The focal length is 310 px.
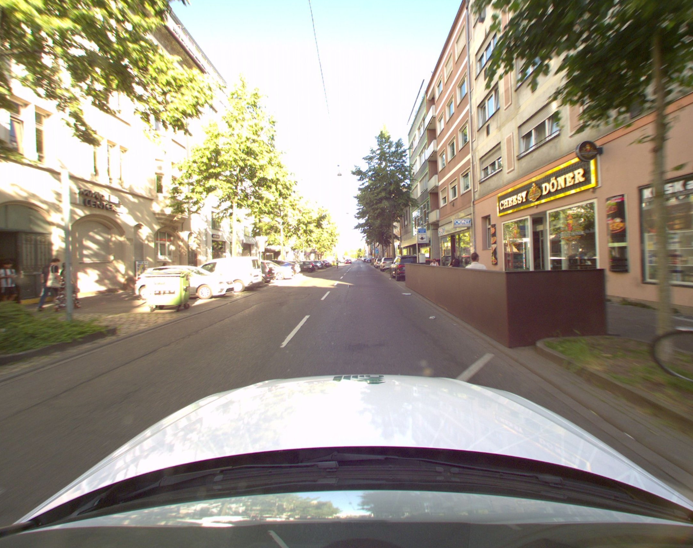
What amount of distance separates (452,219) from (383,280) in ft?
22.0

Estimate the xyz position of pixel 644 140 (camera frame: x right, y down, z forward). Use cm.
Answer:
(358, -157, 356)

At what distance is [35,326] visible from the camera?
6267 millimetres

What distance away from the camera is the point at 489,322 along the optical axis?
231 inches

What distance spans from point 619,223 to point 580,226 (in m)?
1.52

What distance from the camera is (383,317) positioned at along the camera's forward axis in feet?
25.9

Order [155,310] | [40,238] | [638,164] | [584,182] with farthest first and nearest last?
[40,238], [155,310], [584,182], [638,164]

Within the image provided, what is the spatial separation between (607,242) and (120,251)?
20.9 m

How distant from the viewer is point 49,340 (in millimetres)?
6129

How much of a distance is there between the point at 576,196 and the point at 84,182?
780 inches

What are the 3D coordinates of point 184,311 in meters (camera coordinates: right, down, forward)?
(-5.31, 1.19, 10.51)

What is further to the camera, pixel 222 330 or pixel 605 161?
pixel 605 161

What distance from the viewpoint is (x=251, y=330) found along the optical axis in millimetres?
6856

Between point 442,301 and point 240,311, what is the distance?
6.24m

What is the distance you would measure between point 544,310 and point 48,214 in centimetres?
1744

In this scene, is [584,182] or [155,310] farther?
[155,310]

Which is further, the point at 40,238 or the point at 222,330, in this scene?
the point at 40,238

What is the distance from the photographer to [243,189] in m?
20.3

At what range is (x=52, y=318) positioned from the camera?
721 centimetres

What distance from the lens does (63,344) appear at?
20.1 feet

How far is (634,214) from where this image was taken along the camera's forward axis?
7369 mm

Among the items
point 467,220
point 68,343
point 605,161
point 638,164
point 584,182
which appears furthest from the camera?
point 467,220

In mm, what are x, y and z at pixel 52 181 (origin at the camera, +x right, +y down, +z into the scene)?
(-12035, -3740, 12893)
